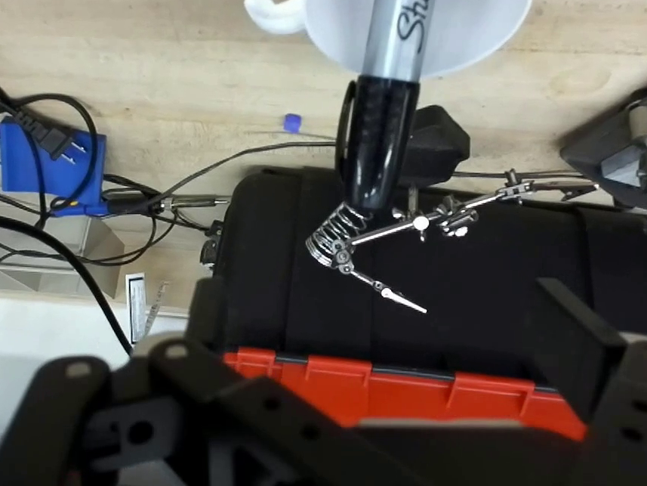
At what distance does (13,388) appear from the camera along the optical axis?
2.304ft

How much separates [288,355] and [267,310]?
1.53 inches

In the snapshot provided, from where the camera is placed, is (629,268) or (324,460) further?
(629,268)

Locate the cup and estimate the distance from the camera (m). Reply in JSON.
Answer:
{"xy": [469, 24], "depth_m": 0.208}

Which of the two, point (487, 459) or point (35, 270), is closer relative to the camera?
point (487, 459)

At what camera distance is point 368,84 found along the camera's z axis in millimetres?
201

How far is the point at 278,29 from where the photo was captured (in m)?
0.21

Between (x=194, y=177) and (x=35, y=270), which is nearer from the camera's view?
(x=194, y=177)

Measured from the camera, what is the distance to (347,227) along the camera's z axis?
40.5 centimetres

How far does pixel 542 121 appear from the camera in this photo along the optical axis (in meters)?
0.39

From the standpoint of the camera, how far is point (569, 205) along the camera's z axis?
502mm

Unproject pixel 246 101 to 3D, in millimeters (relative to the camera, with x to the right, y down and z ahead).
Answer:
(-54, -99, 385)

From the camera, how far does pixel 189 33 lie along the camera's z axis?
32.2cm

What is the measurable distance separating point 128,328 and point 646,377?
2.048 feet

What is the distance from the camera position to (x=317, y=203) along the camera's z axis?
0.46 meters

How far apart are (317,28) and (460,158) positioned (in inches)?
9.32

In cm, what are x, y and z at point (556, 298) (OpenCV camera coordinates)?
(5.9, 1.4, 14.7)

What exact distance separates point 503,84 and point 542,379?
209 millimetres

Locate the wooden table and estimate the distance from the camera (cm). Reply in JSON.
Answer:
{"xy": [163, 80], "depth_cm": 36.6}
